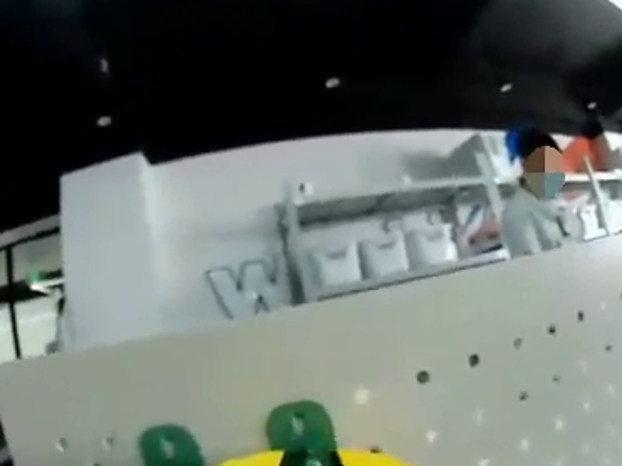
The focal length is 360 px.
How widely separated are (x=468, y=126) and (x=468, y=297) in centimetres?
346.9

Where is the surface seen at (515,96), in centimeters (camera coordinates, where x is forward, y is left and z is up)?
(275.0, -187.6, 133.5)

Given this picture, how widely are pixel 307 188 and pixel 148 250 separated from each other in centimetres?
114.3

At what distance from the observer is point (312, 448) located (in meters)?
0.115

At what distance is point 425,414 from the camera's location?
125 mm

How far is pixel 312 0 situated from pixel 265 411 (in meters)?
2.071

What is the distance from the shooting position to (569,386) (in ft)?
0.451

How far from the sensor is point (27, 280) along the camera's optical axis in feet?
9.009

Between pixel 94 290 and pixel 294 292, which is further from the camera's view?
pixel 294 292

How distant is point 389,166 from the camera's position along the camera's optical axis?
295.4 cm

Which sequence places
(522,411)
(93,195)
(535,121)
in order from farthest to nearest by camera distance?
(535,121) → (93,195) → (522,411)

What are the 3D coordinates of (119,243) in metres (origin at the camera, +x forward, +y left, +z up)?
(2.216, 1.317, -0.040)

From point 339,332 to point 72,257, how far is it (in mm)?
2628

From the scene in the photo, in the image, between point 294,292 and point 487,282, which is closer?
point 487,282

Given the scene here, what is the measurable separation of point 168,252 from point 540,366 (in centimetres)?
265.5

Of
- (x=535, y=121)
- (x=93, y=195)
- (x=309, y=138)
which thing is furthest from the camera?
(x=535, y=121)

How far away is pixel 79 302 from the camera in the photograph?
204.1 centimetres

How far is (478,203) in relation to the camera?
9.622ft

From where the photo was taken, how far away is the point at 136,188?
2.353 m

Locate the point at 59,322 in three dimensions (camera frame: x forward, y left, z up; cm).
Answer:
(190.2, 169.2, -53.9)

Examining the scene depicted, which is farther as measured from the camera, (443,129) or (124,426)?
(443,129)

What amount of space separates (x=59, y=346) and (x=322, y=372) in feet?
8.150

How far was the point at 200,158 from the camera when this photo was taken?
9.017ft
